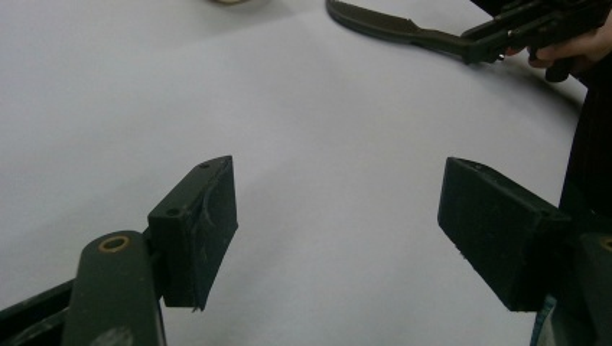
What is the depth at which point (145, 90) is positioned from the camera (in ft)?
0.622

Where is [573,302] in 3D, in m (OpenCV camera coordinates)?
(0.056, 0.027, 0.065)

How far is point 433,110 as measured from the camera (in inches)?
11.37

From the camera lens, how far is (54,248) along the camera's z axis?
0.427 feet

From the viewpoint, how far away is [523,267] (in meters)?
0.074

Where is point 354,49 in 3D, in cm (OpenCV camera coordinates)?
(4.6, -11.7, 29.7)

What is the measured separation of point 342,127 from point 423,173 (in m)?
0.071

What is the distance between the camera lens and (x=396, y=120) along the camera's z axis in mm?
261

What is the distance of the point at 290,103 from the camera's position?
0.746ft

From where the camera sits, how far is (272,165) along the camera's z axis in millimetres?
193

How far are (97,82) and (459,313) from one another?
9.89 inches

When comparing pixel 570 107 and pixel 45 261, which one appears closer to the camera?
pixel 45 261

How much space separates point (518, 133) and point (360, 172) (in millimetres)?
215

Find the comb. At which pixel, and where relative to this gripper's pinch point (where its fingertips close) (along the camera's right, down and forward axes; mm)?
(376,23), offset (62, -156, 210)

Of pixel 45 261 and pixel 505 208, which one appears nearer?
pixel 505 208

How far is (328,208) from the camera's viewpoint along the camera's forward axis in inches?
7.48

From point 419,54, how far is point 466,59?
2.36 inches

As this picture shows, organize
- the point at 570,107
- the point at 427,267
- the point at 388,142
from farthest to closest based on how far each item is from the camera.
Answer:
the point at 570,107
the point at 388,142
the point at 427,267
